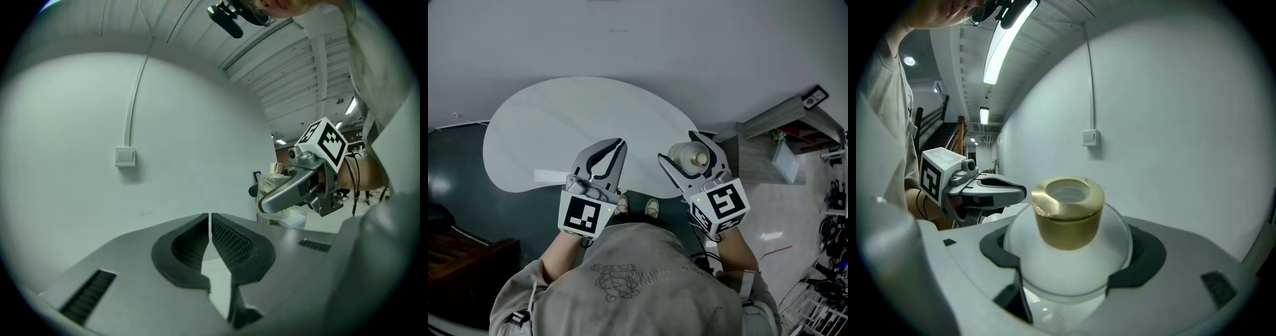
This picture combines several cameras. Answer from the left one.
**Question:** How much farther from the viewer is the wall switch at pixel x=125, y=156 than the spot at x=276, y=190? (Unit: centimeters)
**Answer:** Approx. 21.5cm

**Question:** Give me the range from the camera to the spot at x=238, y=91. (Unit: centimeters)
**Answer:** Approx. 107.3cm

**Question:** What distance separates the spot at x=124, y=212 from the camera? (Unit: centimeters)
**Answer:** Approx. 33.2cm

**Question:** I'm checking: the spot at x=127, y=130 further than 69cm from the camera? Answer yes or no.
**Answer:** No

